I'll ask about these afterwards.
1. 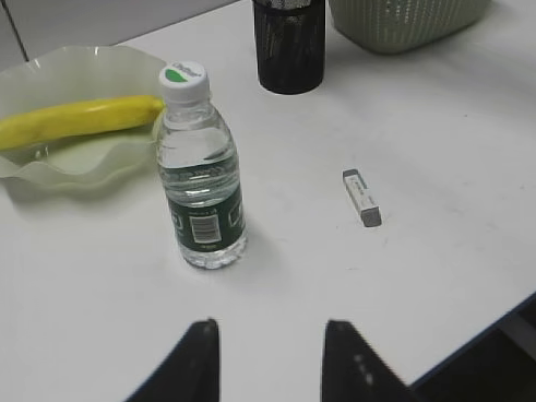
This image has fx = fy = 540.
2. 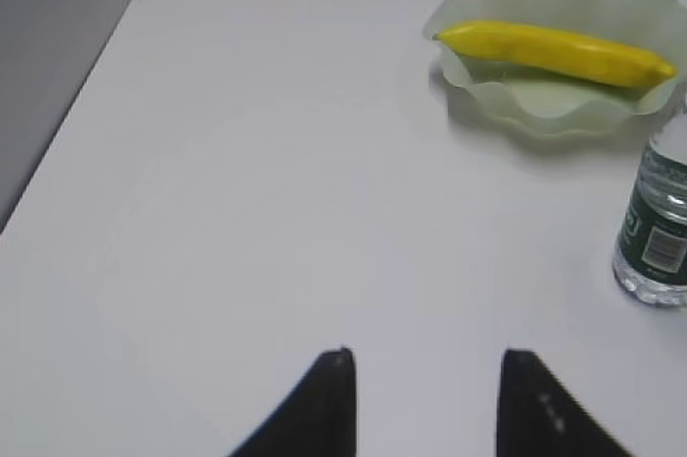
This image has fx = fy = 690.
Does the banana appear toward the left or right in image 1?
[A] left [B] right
[A] left
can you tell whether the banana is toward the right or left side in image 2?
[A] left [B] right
[B] right
